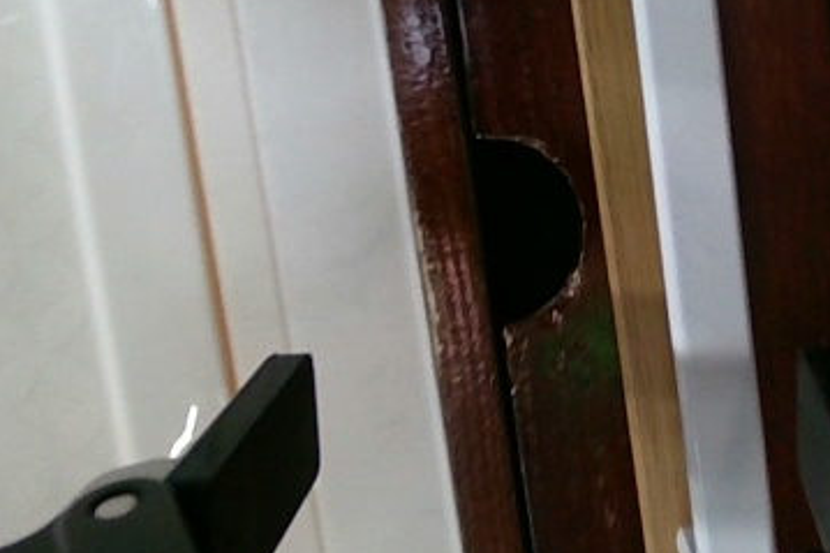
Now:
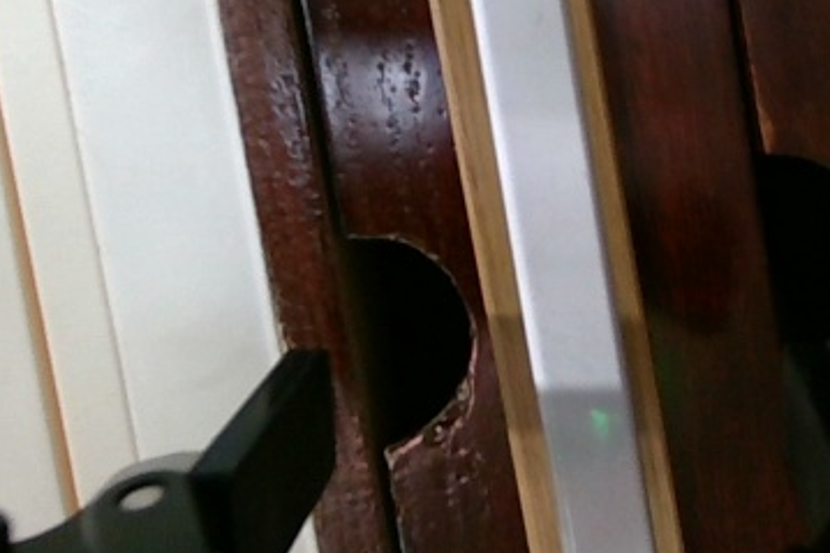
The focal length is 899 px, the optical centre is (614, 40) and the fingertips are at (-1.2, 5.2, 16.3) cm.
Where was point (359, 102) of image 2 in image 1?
[493, 15]
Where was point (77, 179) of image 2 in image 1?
[239, 75]
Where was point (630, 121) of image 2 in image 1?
[732, 43]
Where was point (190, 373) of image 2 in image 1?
[334, 251]
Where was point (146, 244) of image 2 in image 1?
[298, 135]
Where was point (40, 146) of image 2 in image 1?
[207, 44]
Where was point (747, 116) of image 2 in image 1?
out of view
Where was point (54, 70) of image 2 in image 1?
out of view
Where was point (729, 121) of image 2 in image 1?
[820, 47]
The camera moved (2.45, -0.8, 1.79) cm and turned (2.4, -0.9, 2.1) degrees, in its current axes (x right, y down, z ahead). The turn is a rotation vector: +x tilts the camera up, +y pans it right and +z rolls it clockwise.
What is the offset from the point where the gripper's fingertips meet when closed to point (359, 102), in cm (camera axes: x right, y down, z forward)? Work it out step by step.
In image 1: (493, 15)
Lens distortion: small
With the camera's turn undone = (493, 15) rotated by (-2.4, 0.9, -2.1) degrees = (507, 57)
Parallax in x = 507 - 359 = 148 px
Pixels from centre = 507 - 614 = -107 px
Depth = (focal length * move right - pixels from centre * move ahead) / parallax = (899 * 2.45 - (-107) * 1.79) / 148 = (2202.55 - (-191.53)) / 148 = 2394.08 / 148 = 16.2 cm
Right of the camera = (x - centre x) * depth / focal length = (359 - 614) * 16.2 / 899 = -4.6 cm
Down from the camera = (y - centre y) * depth / focal length = (102 - 40) * 16.2 / 899 = 1.1 cm
Offset = (right, down, depth) - fingertips = (-4.6, 1.1, 16.2) - (-1.2, 5.2, 16.3) = (-3.4, -4.1, -0.1) cm
If I closed now, would that point be between the fingertips? no
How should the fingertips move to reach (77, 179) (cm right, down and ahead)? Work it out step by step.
In image 1: (239, 75)
Lens distortion: small
With the camera's turn undone = (239, 75) rotated by (-2.4, 0.9, -2.1) degrees = (257, 126)
Parallax in x = 257 - 77 = 180 px
Pixels from centre = 257 - 614 = -357 px
Depth = (focal length * move right - pixels from centre * move ahead) / parallax = (899 * 2.45 - (-357) * 1.79) / 180 = (2202.55 - (-639.03)) / 180 = 2841.58 / 180 = 15.8 cm
Right of the camera = (x - centre x) * depth / focal length = (77 - 614) * 15.8 / 899 = -9.4 cm
Down from the camera = (y - centre y) * depth / focal length = (179 - 40) * 15.8 / 899 = 2.4 cm
Offset = (right, down, depth) - fingertips = (-9.4, 2.4, 15.8) - (-1.2, 5.2, 16.3) = (-8.2, -2.8, -0.5) cm
If I closed now, would that point be between the fingertips? no
